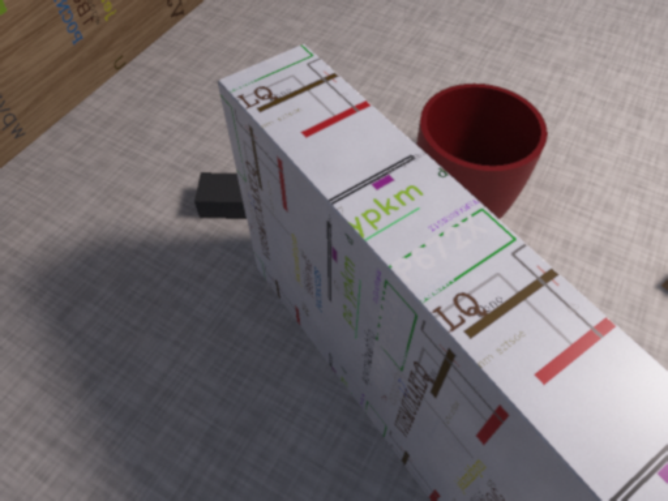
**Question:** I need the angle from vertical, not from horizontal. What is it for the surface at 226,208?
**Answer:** 2 degrees

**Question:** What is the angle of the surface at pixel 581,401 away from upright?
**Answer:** 90 degrees

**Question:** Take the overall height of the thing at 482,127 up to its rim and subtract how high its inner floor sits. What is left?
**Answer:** 0.068 m

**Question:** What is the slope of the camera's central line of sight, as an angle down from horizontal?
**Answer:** 56 degrees

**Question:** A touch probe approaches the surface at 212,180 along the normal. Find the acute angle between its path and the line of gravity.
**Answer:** 0 degrees

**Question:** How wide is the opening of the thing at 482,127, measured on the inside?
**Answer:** 0.079 m

